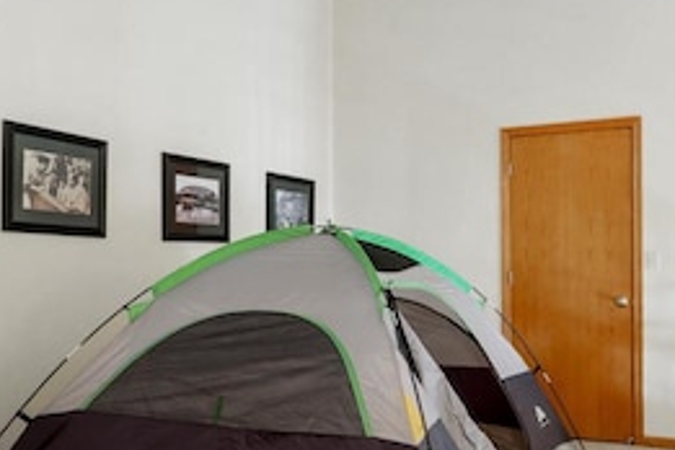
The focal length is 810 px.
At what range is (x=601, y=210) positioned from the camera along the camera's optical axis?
15.1 feet

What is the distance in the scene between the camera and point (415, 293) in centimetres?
313

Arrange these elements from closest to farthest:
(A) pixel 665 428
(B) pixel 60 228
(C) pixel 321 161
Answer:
(B) pixel 60 228 → (A) pixel 665 428 → (C) pixel 321 161

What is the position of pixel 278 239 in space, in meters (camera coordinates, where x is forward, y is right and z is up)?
(2.71, -0.19, -0.05)

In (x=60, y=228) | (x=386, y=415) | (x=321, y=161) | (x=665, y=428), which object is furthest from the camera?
(x=321, y=161)

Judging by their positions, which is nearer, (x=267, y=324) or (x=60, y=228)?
(x=267, y=324)

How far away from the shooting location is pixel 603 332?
4.55m

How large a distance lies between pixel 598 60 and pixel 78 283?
3091mm

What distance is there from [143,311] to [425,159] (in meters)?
2.83

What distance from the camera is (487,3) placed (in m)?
4.98

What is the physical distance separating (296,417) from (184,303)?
56 centimetres

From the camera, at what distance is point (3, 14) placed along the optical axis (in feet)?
10.2

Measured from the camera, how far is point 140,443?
238cm

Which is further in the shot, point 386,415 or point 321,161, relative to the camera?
point 321,161

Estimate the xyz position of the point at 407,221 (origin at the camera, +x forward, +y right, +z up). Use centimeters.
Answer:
(513, 45, 1)

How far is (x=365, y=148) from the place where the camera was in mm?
5257

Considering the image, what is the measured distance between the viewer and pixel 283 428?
7.55 ft

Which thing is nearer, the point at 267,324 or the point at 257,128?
the point at 267,324

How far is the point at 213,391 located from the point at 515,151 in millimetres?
3015

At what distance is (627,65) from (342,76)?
177cm

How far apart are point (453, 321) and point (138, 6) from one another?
1.96 metres

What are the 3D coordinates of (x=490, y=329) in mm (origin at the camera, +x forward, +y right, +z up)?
(3527, 680, -468)

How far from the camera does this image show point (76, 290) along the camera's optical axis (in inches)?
134
